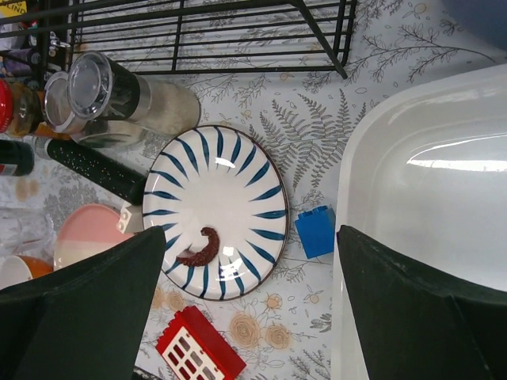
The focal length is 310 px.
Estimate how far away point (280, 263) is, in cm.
33.8
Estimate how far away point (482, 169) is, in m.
0.251
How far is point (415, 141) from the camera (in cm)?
26.6
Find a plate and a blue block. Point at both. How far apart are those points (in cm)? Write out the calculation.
Plate: at (214, 180), depth: about 36.8 cm
Blue block: at (315, 223), depth: about 28.6 cm
Gap in the image plane: about 11.2 cm
Depth gap = 36.8 - 28.6 = 8.2 cm
Straight-line distance = sqrt(gap in the image plane^2 + depth gap^2) = sqrt(11.2^2 + 8.2^2) = 13.9 cm
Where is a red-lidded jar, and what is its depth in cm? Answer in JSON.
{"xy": [21, 119], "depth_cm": 35.9}
